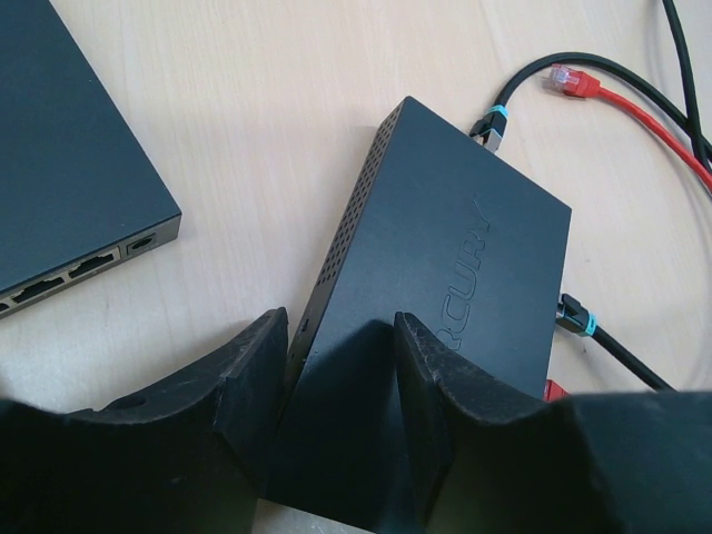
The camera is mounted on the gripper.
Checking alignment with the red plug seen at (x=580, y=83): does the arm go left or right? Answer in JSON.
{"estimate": "right"}
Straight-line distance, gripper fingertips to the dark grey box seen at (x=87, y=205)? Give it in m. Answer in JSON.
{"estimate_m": 0.08}
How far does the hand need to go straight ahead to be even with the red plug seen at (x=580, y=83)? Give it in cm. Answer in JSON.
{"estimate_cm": 17}
